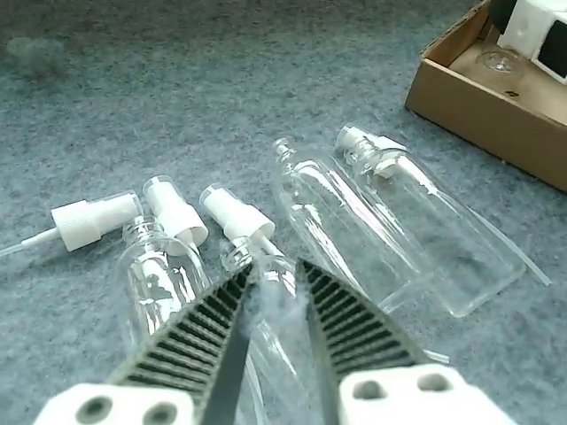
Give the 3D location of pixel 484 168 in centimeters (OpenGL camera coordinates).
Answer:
(13.7, 2.9, -27.5)

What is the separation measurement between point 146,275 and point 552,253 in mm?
227

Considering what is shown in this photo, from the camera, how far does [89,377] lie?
0.575 feet

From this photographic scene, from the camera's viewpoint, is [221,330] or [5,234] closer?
[221,330]

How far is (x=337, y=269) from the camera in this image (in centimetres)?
21.8

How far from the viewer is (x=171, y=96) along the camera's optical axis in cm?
29.4

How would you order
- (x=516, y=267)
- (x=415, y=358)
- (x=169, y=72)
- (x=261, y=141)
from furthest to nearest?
(x=169, y=72) → (x=261, y=141) → (x=516, y=267) → (x=415, y=358)

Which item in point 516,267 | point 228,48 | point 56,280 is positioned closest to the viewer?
point 56,280

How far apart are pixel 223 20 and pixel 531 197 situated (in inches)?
11.36

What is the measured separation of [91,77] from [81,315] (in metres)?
0.19

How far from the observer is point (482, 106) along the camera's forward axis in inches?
10.47

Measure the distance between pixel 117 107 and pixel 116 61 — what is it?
56 millimetres

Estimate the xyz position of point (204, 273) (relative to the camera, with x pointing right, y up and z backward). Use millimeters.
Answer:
(-40, -32, -201)

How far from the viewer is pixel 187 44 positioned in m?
0.34

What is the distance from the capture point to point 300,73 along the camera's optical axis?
32.4 cm

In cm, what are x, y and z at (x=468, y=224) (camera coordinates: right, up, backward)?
(11.2, -0.9, -24.3)

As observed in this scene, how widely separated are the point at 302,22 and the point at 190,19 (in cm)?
10.2

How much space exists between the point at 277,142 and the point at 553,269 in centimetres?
18.4

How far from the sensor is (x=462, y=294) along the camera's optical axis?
0.21 m

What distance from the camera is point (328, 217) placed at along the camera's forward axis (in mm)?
238

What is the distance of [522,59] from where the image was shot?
1.178 ft

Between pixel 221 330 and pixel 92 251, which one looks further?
pixel 92 251
